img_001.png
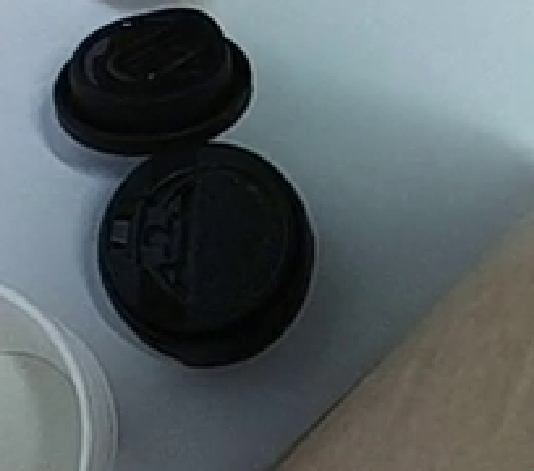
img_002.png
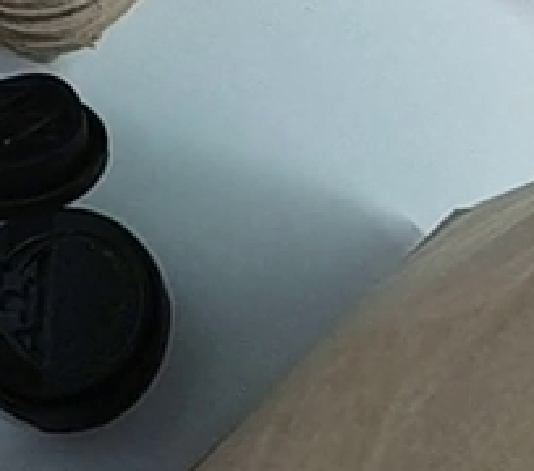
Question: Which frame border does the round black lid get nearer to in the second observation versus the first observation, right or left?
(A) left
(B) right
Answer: (A)

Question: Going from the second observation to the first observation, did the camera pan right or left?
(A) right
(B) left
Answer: (B)

